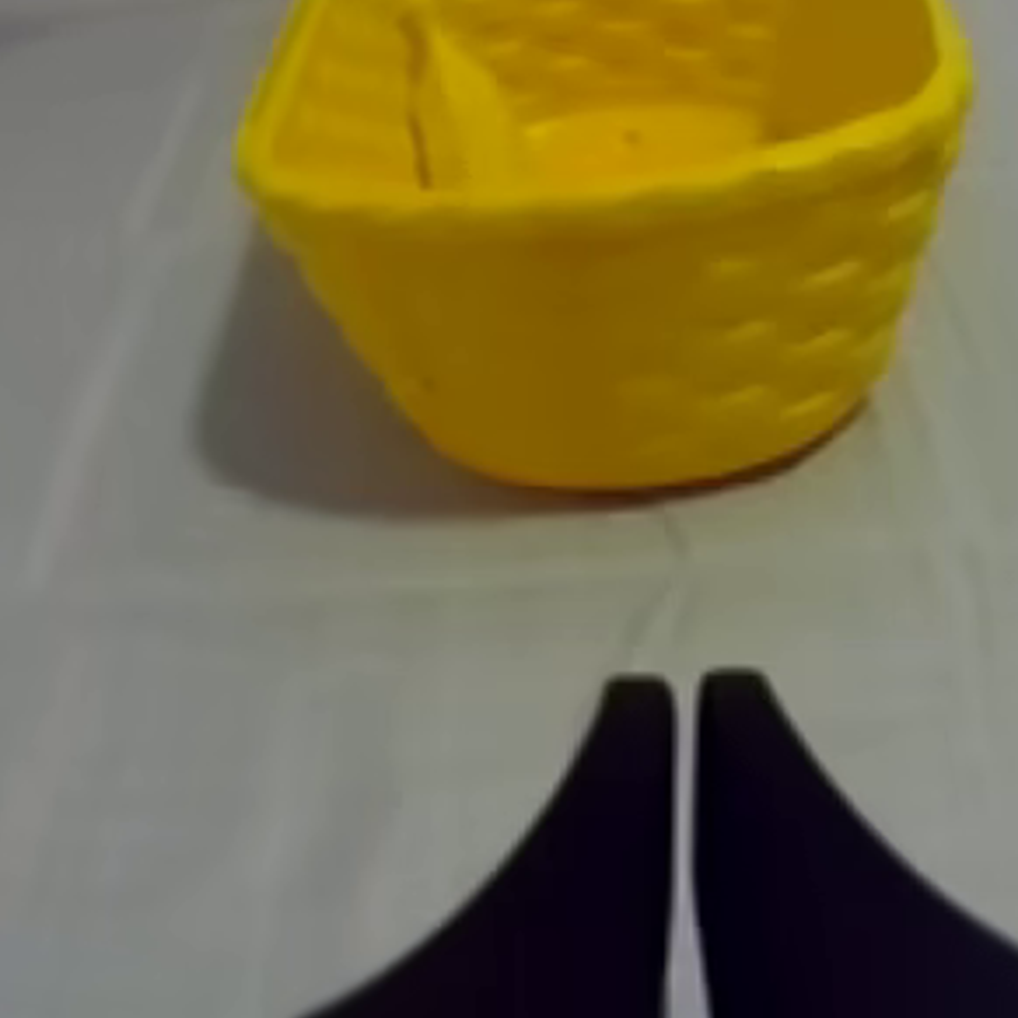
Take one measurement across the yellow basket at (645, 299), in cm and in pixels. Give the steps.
Real size ≈ 18.6 cm
Edges: (236, 166), (953, 166)
Size in pixels = 953 - 236 = 717 px
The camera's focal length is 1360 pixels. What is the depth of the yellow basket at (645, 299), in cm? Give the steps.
Depth = focal length · real size / size in pixels = 1360 · 18.6 / 717 = 35.3 cm
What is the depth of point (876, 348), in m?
0.381
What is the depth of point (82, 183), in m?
0.568
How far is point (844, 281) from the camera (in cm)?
34.4
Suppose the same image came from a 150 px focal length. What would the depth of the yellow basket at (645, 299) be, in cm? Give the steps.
Depth = focal length · real size / size in pixels = 150 · 18.6 / 717 = 3.9 cm
